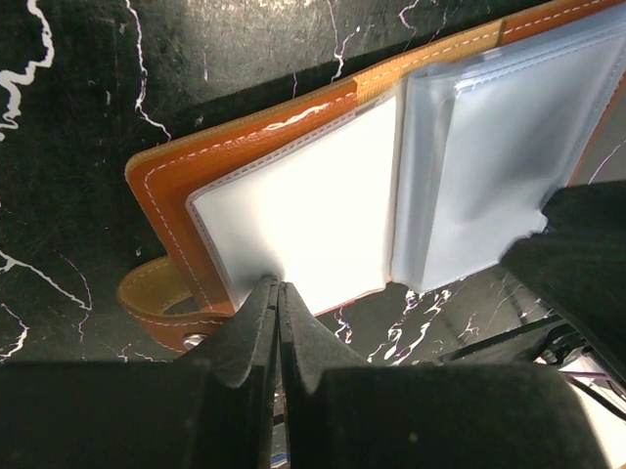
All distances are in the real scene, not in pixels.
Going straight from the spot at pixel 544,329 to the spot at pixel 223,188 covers 353 mm.
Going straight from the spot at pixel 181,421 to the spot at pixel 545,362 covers 459 mm.
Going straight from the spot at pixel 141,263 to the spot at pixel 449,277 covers 117 mm.
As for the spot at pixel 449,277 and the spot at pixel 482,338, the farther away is the spot at pixel 482,338.
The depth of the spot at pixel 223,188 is 106 mm.
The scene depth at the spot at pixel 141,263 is 121 mm.
